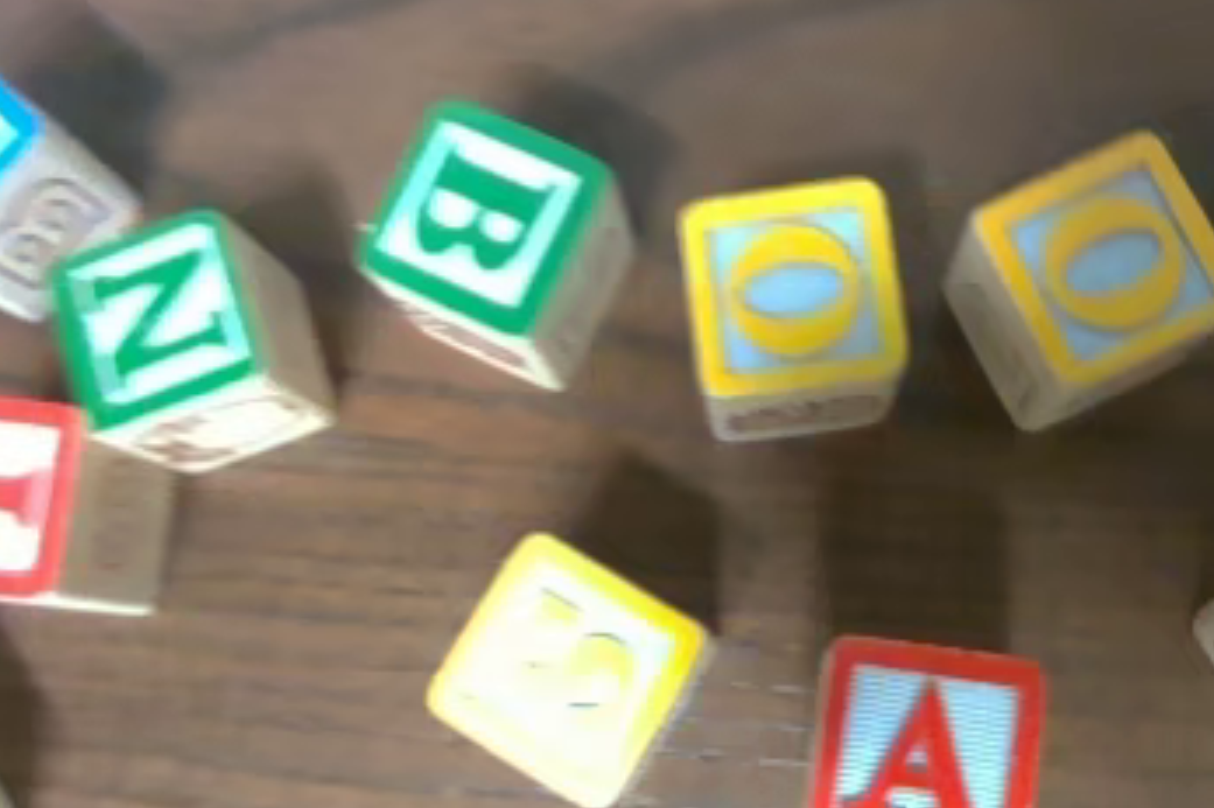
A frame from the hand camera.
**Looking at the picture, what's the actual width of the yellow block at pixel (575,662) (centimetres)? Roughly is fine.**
3

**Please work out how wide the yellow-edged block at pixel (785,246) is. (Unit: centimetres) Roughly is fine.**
3

